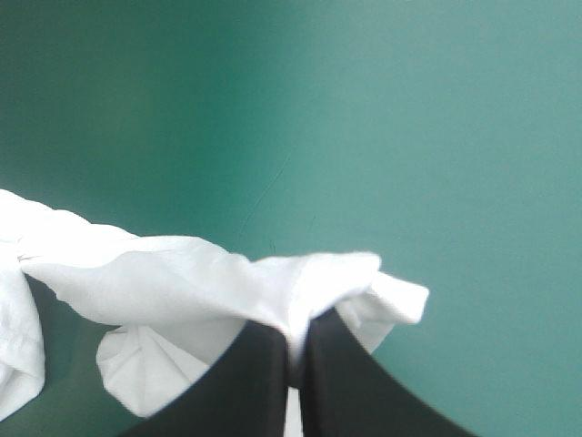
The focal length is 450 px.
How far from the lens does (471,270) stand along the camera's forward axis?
1.016ft

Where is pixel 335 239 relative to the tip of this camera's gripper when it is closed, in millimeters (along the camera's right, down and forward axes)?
(31, -1, 203)

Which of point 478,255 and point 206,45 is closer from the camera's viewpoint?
point 478,255

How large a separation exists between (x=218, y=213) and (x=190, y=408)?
27.9cm

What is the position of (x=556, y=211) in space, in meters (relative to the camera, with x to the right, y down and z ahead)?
(0.185, 0.010, 0.316)

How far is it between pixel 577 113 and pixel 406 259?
171 mm

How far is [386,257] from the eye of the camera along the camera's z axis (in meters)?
0.318

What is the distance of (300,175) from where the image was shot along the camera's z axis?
0.344 metres

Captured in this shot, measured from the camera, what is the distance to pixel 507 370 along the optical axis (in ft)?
0.945

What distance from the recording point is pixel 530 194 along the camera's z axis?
0.322 m

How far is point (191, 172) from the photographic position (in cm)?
35.4

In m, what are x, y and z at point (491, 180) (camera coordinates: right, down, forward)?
(0.146, -0.012, 0.328)

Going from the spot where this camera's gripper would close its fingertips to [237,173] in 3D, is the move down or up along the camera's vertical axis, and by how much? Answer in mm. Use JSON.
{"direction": "up", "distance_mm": 51}

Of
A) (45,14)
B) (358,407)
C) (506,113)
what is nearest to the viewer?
(358,407)

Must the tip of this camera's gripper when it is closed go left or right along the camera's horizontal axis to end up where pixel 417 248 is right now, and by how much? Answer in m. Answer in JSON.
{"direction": "right", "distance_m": 0.089}

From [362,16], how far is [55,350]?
1.153 feet

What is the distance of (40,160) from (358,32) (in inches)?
11.13

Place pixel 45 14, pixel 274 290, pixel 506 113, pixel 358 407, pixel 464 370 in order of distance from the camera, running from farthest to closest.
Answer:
pixel 45 14
pixel 506 113
pixel 464 370
pixel 274 290
pixel 358 407

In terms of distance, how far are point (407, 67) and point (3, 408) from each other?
0.383 m

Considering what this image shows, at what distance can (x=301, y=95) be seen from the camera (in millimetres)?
366

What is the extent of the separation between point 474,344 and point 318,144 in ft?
0.582

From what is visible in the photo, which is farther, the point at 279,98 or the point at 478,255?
the point at 279,98

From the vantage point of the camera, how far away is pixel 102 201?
353mm

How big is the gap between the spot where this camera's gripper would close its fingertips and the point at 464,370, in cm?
21.6

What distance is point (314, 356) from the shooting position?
84mm

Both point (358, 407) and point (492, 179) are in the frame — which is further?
point (492, 179)

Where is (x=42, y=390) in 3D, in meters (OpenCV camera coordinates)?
(-0.171, 0.133, 0.312)
